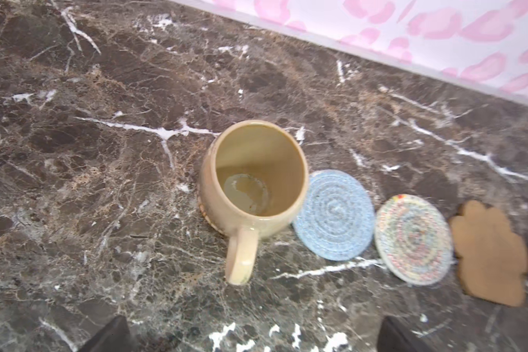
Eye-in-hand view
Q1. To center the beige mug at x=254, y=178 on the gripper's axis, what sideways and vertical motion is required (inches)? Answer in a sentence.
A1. Move the gripper 0.2 in right and 2.0 in down.

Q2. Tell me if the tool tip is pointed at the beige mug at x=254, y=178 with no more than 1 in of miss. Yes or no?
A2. no

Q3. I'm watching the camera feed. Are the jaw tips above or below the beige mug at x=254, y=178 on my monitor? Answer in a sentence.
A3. The jaw tips appear below the beige mug at x=254, y=178 in the image.

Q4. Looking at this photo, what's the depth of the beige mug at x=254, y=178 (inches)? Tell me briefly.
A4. 12.4 in from the camera.

